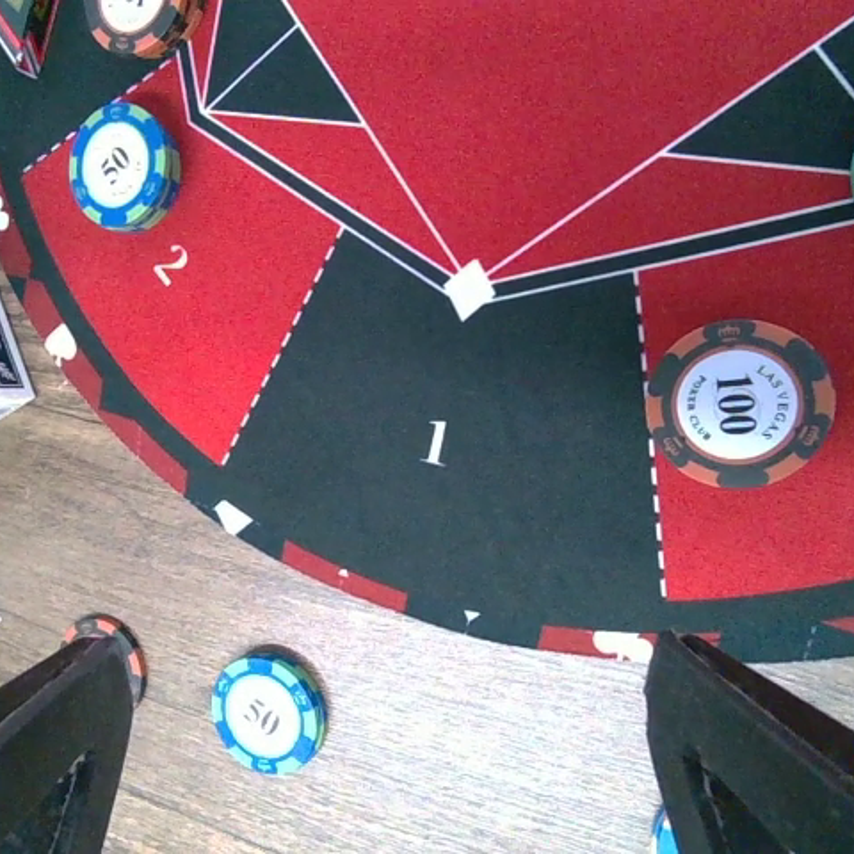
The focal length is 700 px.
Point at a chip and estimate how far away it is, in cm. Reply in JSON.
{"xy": [741, 392], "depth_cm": 16.1}
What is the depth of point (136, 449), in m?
0.248
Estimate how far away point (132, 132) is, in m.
0.224
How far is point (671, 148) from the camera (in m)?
0.179
